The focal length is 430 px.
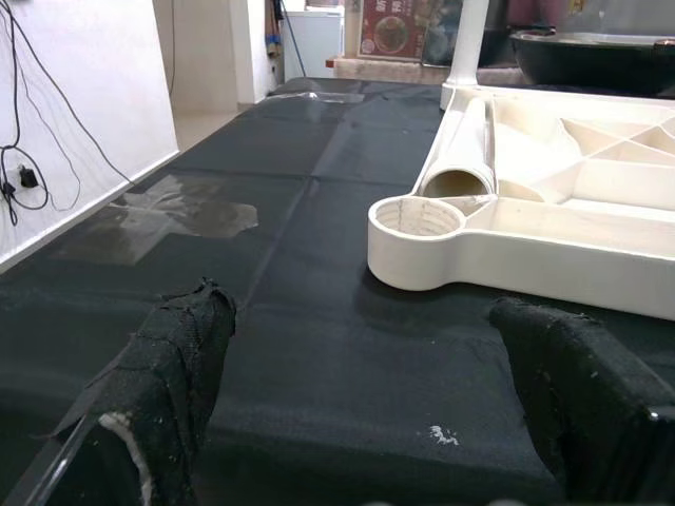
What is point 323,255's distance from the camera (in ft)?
0.90

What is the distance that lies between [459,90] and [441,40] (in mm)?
618

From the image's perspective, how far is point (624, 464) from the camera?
63mm

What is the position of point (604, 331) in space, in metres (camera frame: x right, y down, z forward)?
(0.046, 0.013, 0.075)

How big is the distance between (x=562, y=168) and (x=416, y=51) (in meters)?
1.00

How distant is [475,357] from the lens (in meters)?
0.20

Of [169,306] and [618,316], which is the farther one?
[618,316]

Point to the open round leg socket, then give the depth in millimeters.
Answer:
(417, 221), 261 millimeters

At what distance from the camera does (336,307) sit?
0.749 feet

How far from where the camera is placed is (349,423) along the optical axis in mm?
167

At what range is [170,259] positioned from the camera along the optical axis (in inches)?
10.47

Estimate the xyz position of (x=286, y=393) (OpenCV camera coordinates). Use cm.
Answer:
(-2.2, 5.7, 17.8)

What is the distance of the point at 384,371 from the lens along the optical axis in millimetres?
190

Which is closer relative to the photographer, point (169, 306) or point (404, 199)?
point (169, 306)

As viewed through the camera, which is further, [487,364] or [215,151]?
[215,151]

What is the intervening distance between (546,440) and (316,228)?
0.24 m

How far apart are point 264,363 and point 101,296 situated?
10.4 centimetres

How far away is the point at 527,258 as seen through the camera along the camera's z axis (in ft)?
0.76
